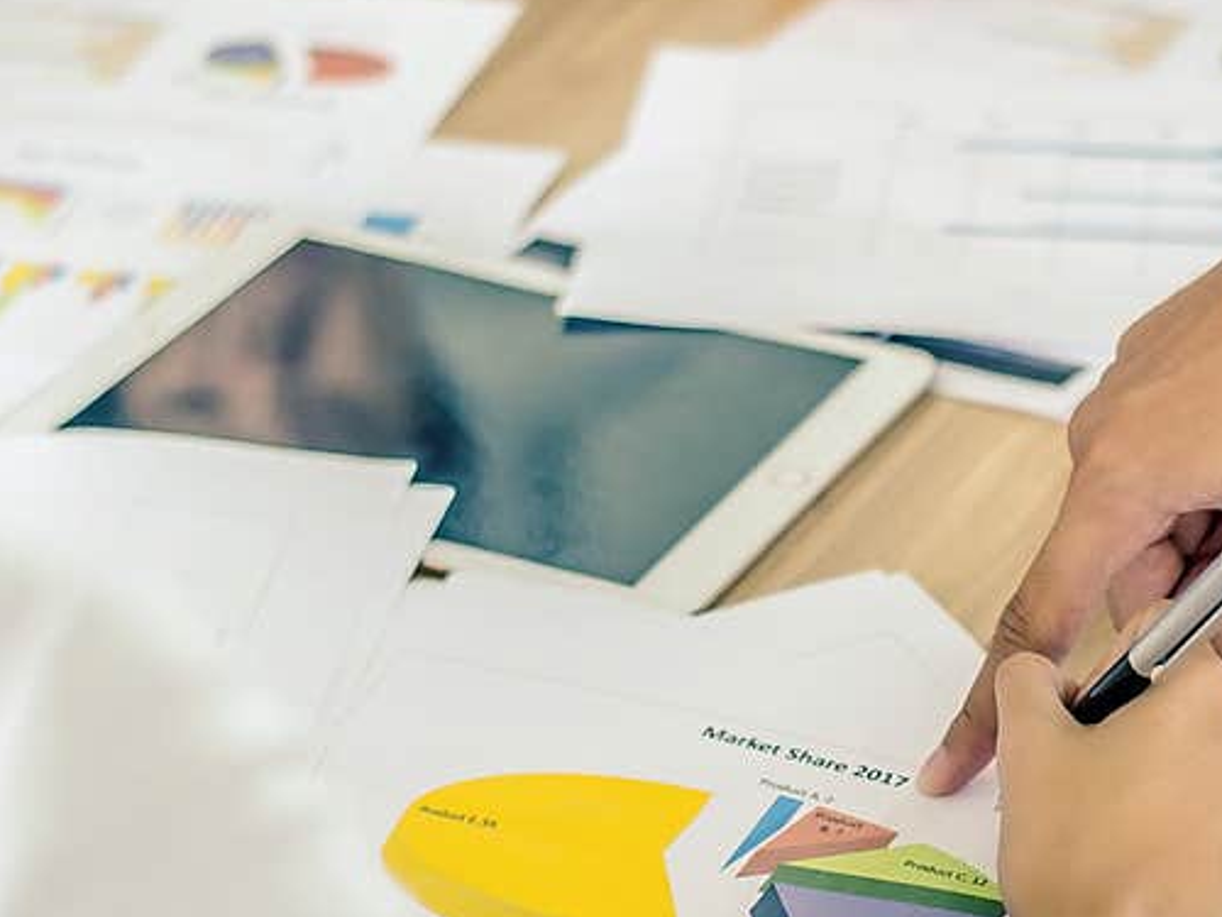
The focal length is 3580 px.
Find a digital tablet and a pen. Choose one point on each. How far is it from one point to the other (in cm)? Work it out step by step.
Digital tablet: at (502, 404), depth: about 107.2 cm
Pen: at (1179, 627), depth: about 89.3 cm
Offset across the image: about 20.7 cm
Depth offset = 107.2 - 89.3 = 17.9 cm
Total distance = sqrt(offset across the image^2 + depth offset^2) = sqrt(20.7^2 + 17.9^2) = 27.4 cm
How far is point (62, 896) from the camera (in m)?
0.626
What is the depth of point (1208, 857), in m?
0.860
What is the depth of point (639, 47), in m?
1.288
